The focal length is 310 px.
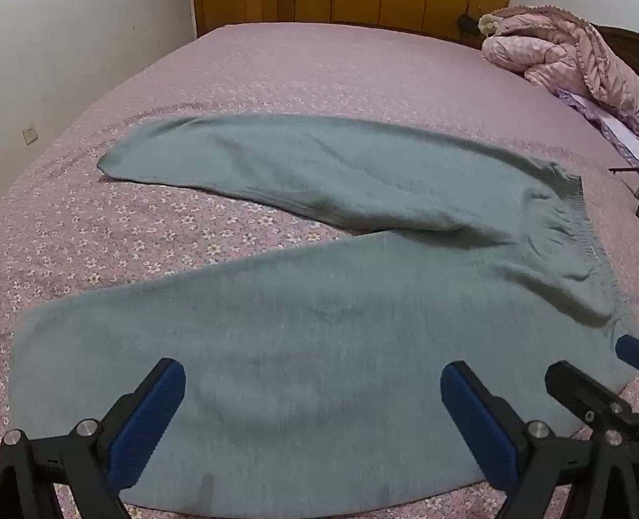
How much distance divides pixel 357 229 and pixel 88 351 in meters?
0.240

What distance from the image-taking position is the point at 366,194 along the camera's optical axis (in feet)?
0.905

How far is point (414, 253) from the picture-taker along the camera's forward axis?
241 mm

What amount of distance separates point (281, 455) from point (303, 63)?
29.22 inches

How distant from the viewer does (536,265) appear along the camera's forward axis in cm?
22.1

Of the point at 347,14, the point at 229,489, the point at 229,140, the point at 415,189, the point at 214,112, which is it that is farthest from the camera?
the point at 347,14

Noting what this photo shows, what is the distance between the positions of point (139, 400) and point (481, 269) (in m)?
0.248

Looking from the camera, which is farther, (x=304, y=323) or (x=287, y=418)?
(x=304, y=323)

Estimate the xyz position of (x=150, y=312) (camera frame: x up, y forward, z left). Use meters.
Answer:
(-0.038, 0.205, 0.126)

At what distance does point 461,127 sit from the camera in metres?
0.428

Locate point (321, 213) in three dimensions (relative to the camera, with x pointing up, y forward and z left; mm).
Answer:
(38, 259, -2)

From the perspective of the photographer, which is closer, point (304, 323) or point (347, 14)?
point (304, 323)

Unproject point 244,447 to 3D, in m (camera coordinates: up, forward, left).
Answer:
(-0.112, 0.158, 0.045)

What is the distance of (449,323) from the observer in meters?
0.207

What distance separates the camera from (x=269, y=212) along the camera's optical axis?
0.266 metres

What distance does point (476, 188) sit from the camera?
307 mm

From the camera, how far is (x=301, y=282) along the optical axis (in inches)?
8.72

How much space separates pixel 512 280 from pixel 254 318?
209mm

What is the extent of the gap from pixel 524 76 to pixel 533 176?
112.3 centimetres

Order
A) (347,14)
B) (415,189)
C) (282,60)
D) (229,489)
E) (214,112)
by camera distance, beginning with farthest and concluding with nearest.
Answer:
(347,14) > (282,60) > (214,112) > (415,189) > (229,489)

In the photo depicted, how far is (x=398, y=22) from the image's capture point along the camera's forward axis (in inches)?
77.89

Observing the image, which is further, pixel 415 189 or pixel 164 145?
pixel 164 145

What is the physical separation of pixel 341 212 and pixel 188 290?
0.136 m
